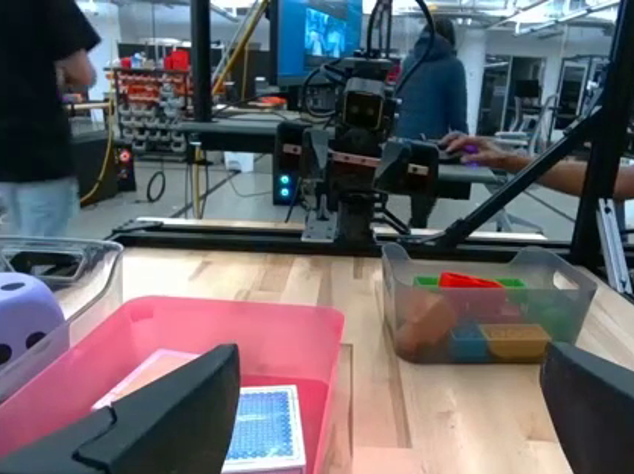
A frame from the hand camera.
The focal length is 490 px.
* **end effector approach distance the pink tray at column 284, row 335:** 28.7 cm
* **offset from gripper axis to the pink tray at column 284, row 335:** 6.9 cm left, then 13.7 cm down
